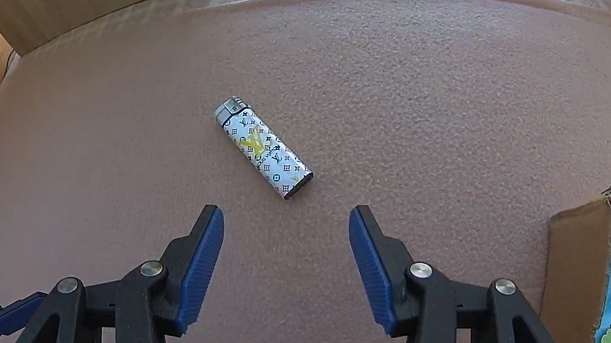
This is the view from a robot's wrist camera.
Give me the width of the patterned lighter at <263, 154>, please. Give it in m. About 0.023 meters, judging by the image.
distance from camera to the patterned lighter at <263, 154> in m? It's 0.182 meters away.
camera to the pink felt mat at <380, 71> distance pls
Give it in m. About 0.192 meters from the camera.
